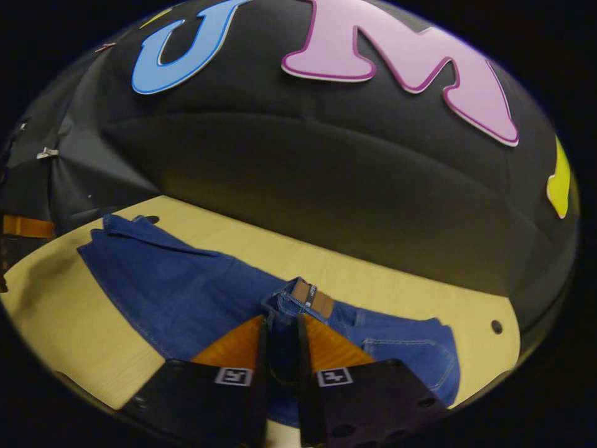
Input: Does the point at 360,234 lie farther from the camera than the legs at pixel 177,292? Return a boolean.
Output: true
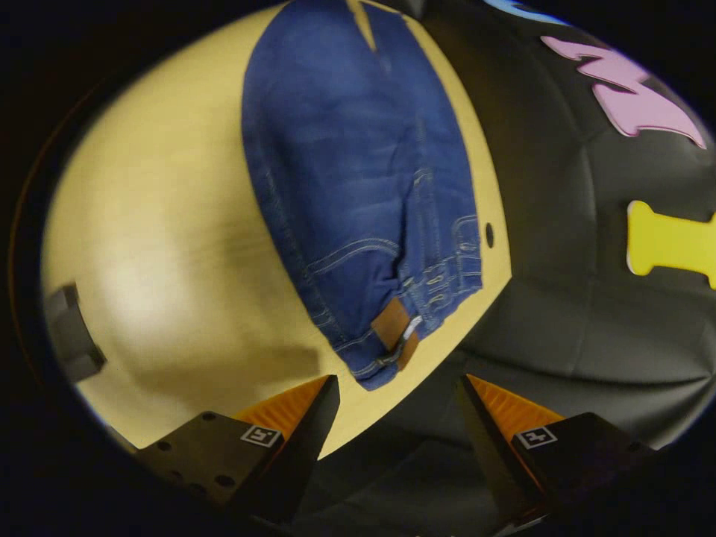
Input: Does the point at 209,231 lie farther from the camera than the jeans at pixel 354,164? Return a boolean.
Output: false
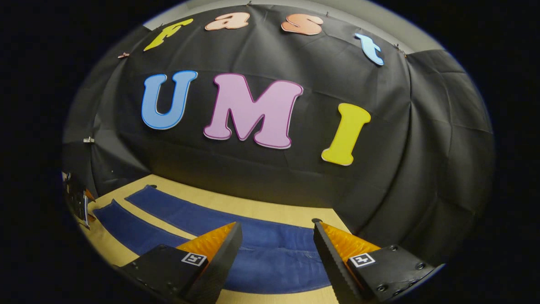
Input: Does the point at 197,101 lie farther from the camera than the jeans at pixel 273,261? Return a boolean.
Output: true
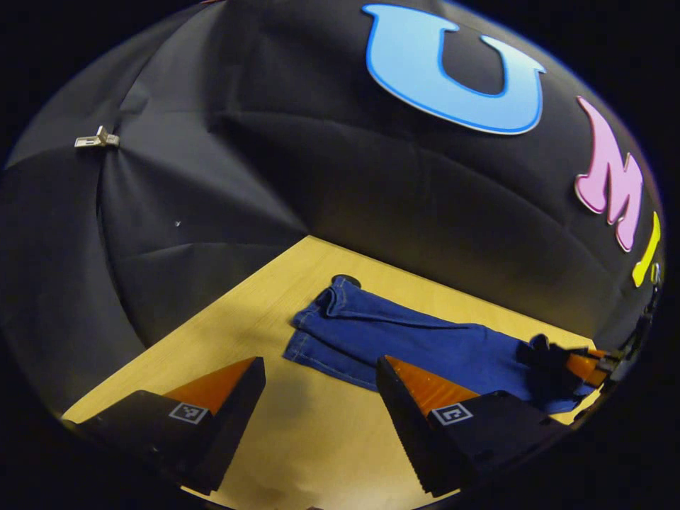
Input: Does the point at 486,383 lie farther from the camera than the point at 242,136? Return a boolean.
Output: false
